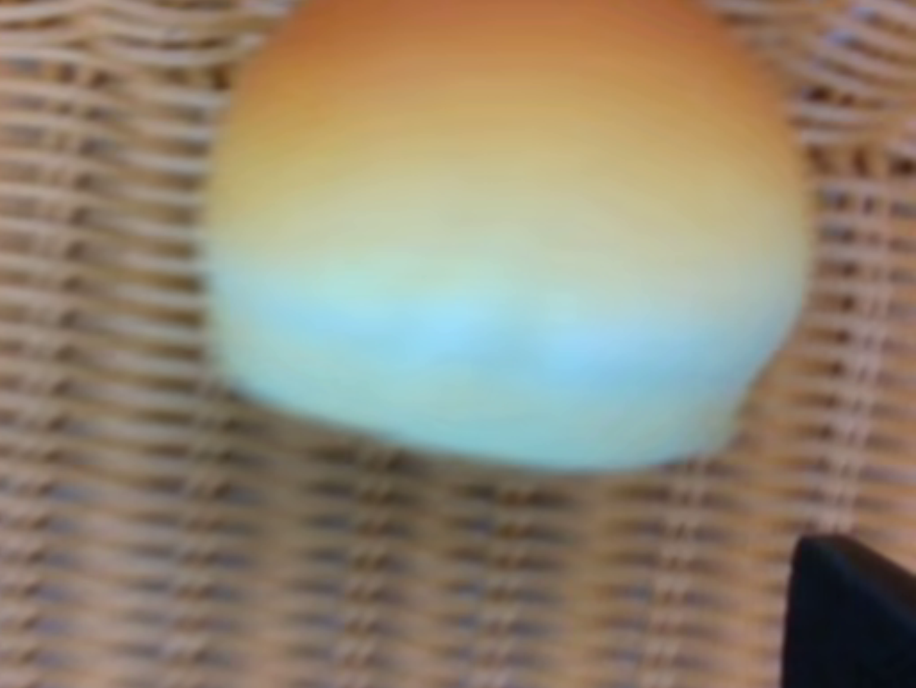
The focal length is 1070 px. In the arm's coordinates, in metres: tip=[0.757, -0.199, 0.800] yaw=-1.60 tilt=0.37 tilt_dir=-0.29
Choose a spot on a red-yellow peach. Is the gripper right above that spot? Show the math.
Red-yellow peach: pixel (506, 197)
Spot straight below the gripper: (331, 502)
Error right in the picture: about 0.012 m
Error up in the picture: about 0.045 m
Picture right, in the arm's axes = (cos(yaw), sin(yaw)) = (cos(-1.60), sin(-1.60)) = (-0.029, -1.000)
Picture up, in the arm's axes = (-sin(yaw), cos(yaw)) = (1.000, -0.029)
Move = error right * picture right + error up * picture up = 0.012 * (-0.029, -1.000) + 0.045 * (1.000, -0.029) = (0.045, -0.013) m
New position = tip + move = (0.757, -0.199) + (0.045, -0.013) = (0.802, -0.212) m
Length of the move = sqrt(0.045^2 + (-0.013)^2) = 0.047 m
Lined up (within 0.02 m)? 0.047 >= 0.02, so no
